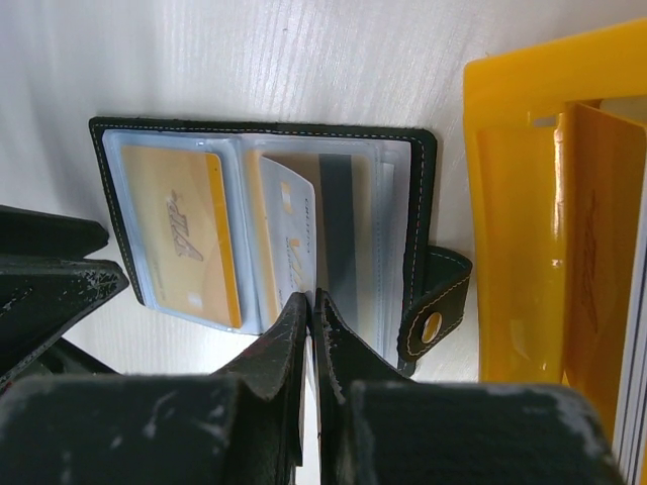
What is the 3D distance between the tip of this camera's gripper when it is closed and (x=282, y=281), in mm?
19

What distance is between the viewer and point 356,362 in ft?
0.274

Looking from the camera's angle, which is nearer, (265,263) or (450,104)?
(450,104)

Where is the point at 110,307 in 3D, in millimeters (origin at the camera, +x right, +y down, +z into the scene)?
(-134, 39, 249)

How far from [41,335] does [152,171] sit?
8.4 cm

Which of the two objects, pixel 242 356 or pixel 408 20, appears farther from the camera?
pixel 408 20

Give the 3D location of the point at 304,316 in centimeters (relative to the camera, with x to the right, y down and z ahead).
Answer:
(-0.6, 2.1, 11.9)

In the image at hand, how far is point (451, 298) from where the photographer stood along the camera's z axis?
125 millimetres

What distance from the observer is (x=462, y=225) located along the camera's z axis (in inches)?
5.33

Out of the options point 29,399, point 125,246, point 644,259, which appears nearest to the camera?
point 29,399

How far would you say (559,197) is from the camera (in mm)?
81

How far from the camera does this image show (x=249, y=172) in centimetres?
15.1

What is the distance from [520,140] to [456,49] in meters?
0.048

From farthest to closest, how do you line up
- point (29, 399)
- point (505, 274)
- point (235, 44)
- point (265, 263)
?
point (265, 263)
point (235, 44)
point (505, 274)
point (29, 399)

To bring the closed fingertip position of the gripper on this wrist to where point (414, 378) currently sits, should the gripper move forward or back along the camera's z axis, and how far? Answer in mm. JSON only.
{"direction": "forward", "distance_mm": 22}

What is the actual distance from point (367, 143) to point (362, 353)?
76 millimetres

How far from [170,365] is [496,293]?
21.1cm

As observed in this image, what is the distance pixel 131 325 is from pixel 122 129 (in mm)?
129

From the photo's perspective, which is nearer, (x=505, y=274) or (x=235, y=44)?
(x=505, y=274)

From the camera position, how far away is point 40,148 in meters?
0.213

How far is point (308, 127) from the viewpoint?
14.3 cm

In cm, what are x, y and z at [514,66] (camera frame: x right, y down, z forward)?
(3.9, -3.6, 7.9)

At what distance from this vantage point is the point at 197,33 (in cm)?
14.8

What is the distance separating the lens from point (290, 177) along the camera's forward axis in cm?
14.0

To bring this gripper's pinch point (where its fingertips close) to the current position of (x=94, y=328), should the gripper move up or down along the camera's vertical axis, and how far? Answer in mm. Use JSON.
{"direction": "down", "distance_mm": 36}

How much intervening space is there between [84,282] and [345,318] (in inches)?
4.44

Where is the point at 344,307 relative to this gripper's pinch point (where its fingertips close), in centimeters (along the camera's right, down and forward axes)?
(1.2, 0.5, 1.4)
